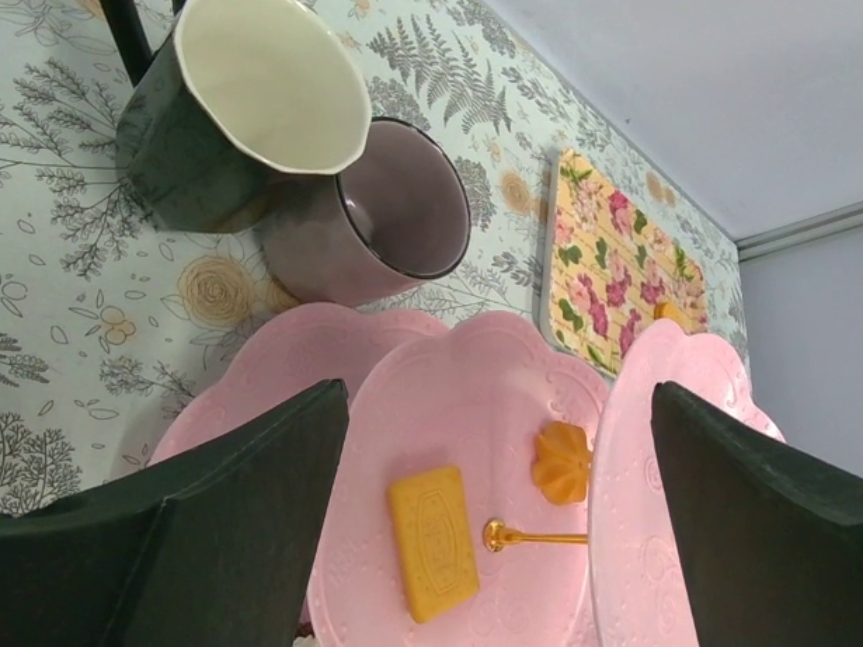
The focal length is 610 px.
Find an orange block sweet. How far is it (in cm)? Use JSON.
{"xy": [425, 496], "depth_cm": 24.4}
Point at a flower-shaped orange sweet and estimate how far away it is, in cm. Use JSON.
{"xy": [562, 444], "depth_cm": 30.6}
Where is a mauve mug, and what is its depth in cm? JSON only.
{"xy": [368, 208], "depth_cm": 37.9}
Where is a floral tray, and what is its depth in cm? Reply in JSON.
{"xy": [619, 268], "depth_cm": 63.3}
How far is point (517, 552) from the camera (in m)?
0.284
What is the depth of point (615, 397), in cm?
17.9
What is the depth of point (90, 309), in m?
0.270
